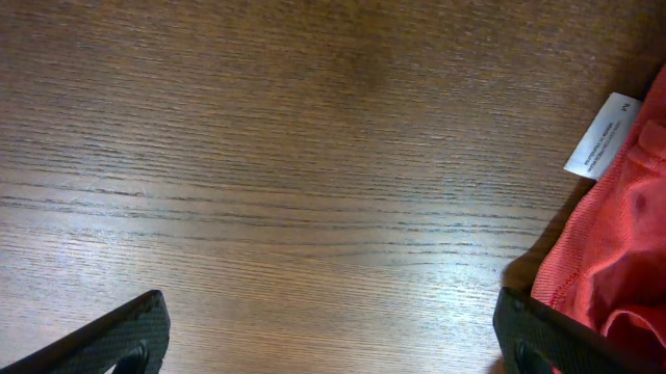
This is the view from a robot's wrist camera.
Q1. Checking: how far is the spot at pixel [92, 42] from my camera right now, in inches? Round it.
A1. Around 5 in.

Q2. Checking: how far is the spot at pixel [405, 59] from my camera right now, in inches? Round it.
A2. Around 5 in.

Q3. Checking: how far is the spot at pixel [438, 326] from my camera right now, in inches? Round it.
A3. Around 7 in.

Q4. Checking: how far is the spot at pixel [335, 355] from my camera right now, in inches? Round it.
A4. Around 8 in.

